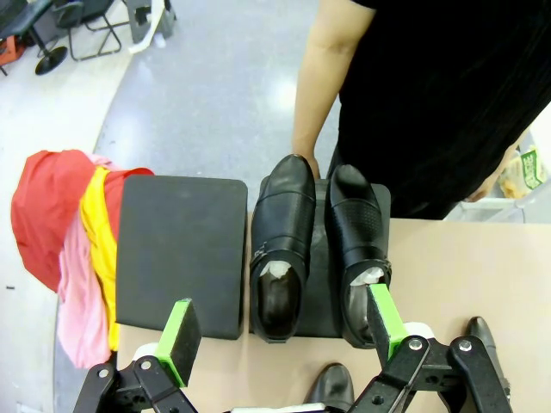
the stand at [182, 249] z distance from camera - 47.2 cm
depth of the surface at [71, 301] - 88.4 cm
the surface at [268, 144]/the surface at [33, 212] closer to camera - the surface at [33, 212]
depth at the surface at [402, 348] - 9.0 cm
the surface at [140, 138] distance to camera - 173.3 cm
